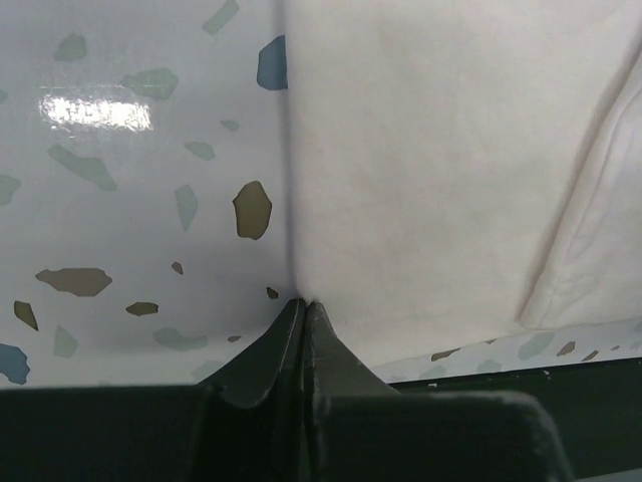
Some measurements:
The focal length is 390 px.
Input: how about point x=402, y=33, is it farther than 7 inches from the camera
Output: No
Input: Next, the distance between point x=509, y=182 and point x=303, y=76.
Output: 3.3 inches
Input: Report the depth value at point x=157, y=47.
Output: 3.9 inches
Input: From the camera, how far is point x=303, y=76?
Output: 4.3 inches
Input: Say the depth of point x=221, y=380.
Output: 3.0 inches
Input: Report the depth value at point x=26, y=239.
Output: 4.5 inches
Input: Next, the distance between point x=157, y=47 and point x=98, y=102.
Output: 0.8 inches
